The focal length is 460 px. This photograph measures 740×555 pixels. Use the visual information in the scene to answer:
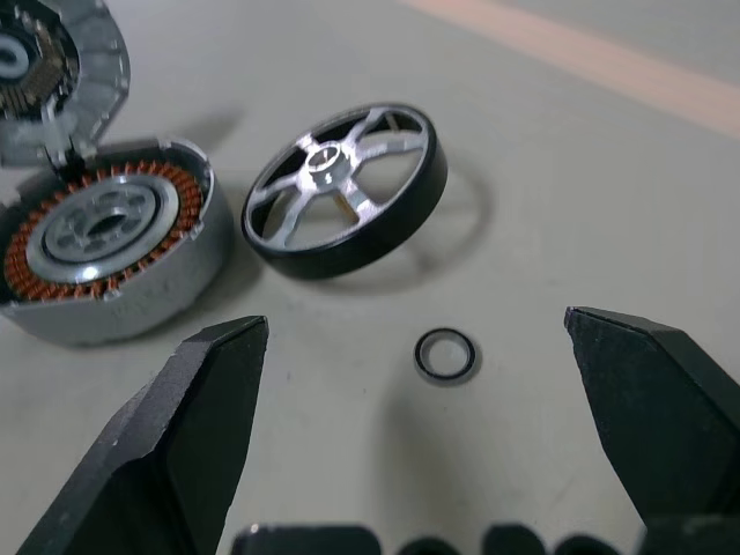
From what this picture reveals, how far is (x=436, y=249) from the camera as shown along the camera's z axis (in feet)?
0.59

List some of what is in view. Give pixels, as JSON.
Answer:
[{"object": "small ring", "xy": [445, 354]}]

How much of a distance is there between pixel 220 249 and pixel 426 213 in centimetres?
8.0

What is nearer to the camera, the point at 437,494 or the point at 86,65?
the point at 437,494

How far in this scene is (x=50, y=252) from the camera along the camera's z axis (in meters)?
0.17

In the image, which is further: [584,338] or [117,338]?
[117,338]

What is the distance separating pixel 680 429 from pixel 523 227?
0.397 feet

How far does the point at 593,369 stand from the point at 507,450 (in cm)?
4.7

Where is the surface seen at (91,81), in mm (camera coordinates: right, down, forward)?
(-120, -86, 199)

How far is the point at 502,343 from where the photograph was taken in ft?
0.49

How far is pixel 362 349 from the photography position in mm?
155

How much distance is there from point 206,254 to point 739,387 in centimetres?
15.5

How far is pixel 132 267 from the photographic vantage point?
15.9 cm

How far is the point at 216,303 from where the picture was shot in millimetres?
176

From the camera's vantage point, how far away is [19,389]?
161mm

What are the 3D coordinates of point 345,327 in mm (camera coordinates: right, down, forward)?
(-7, 18, 161)

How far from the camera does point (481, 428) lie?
0.13m
